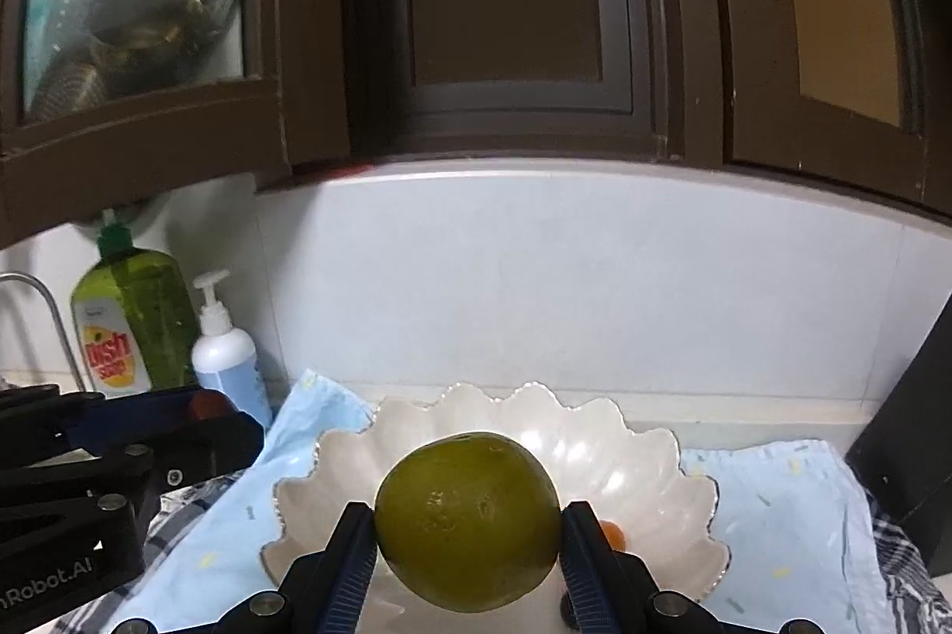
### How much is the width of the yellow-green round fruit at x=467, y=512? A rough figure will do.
4 cm

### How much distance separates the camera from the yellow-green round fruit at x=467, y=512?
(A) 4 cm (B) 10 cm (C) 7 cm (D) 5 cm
(B) 10 cm

